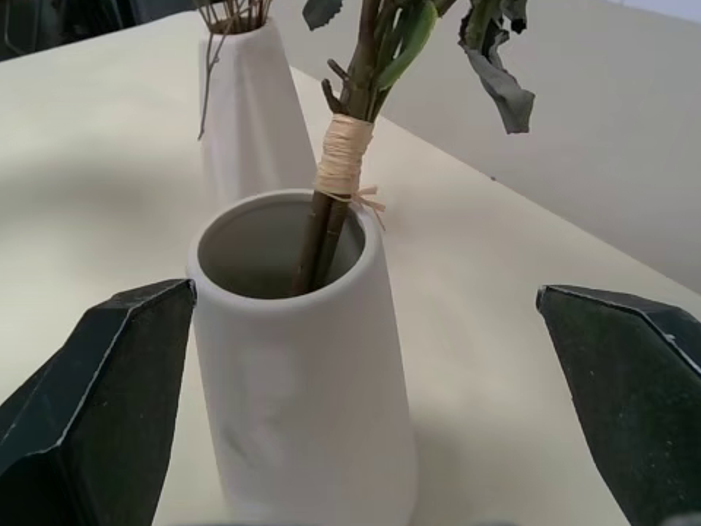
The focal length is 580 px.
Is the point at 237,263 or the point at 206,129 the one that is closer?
the point at 237,263

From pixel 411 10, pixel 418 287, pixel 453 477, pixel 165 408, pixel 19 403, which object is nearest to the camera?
pixel 19 403

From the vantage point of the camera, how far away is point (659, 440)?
0.245 ft

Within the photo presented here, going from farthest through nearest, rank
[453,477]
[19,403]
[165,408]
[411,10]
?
[453,477] → [411,10] → [165,408] → [19,403]

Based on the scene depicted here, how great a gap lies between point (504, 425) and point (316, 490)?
0.12 m

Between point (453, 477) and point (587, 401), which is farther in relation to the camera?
point (453, 477)

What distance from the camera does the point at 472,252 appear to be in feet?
1.22

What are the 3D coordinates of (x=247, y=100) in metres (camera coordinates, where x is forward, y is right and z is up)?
(0.303, -0.055, 0.087)

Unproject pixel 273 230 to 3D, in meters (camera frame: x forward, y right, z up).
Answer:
(0.195, -0.026, 0.011)

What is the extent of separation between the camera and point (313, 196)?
0.586 ft

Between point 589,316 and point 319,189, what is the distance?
0.10m

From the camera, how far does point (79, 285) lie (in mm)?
362

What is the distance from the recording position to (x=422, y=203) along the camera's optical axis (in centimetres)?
41.6

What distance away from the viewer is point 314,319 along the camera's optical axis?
15.5 centimetres

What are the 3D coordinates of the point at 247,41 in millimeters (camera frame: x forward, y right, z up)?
(294, -54, 116)

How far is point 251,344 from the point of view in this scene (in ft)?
0.51

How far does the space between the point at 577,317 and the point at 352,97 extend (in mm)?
98

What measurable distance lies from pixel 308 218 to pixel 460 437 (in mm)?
138

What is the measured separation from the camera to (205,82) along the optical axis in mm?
297

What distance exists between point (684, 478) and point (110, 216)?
0.41m

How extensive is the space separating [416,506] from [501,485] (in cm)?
3.9

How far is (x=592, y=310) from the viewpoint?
8.8 cm
